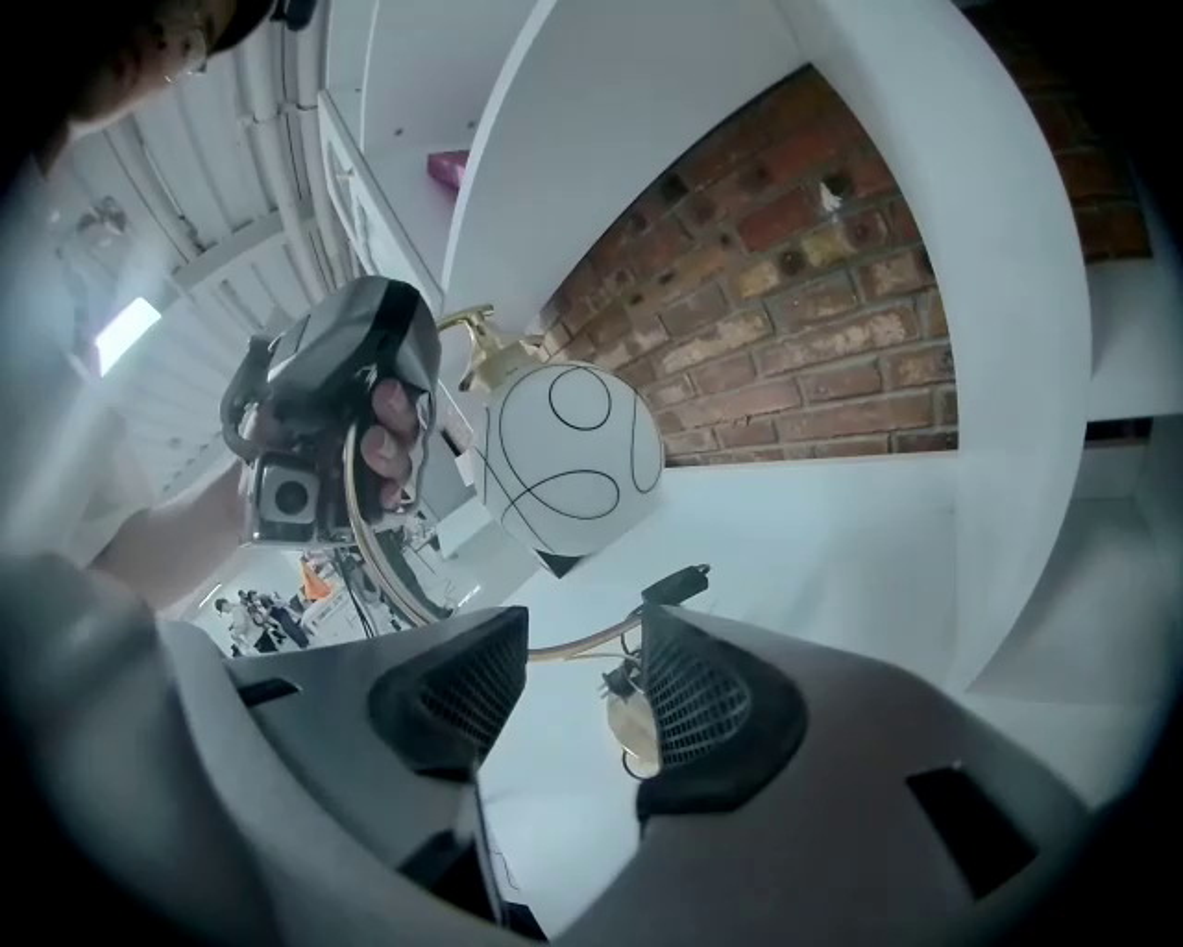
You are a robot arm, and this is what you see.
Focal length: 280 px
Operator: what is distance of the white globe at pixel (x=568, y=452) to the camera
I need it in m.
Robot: Approximately 0.141 m.
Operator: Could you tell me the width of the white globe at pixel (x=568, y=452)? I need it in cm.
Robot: 10.9 cm wide.
